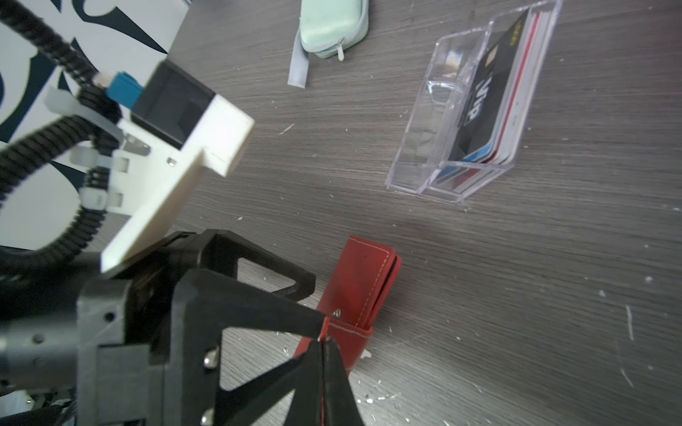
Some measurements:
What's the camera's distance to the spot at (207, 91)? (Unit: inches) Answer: 4.2 inches.
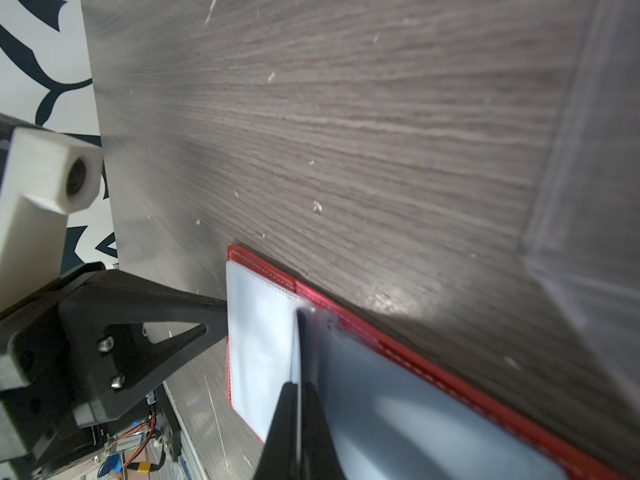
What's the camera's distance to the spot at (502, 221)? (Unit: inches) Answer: 2.4 inches.
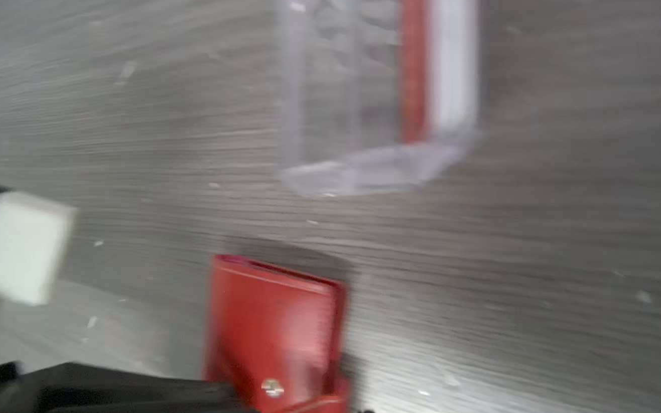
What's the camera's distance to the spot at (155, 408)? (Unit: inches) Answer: 4.9 inches.
